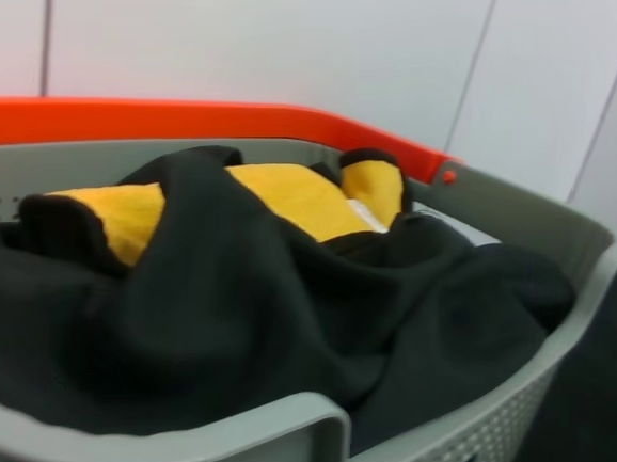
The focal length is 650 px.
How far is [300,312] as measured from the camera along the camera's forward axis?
0.612ft

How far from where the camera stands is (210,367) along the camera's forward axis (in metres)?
0.187

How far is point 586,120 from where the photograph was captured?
32.74 inches

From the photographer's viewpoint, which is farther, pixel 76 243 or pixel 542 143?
pixel 542 143

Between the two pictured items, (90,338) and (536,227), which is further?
(536,227)

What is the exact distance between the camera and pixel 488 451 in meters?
0.298

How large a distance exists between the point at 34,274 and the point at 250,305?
86 mm

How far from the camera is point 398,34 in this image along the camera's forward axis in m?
0.518

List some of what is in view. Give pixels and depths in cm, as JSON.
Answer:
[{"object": "dark cloth", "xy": [247, 315], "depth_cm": 19.6}]

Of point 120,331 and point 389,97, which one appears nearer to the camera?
point 120,331

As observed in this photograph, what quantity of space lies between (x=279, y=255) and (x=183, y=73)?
0.804ft

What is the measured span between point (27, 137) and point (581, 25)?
1.976ft

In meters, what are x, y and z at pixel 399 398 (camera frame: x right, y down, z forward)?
(0.029, 0.053, 0.205)

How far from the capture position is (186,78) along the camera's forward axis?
0.421 m

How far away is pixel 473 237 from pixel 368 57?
0.565 feet

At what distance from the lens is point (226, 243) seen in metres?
0.215

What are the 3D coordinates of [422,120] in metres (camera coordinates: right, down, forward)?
(0.100, -0.098, 0.580)

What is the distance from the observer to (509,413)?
0.299m
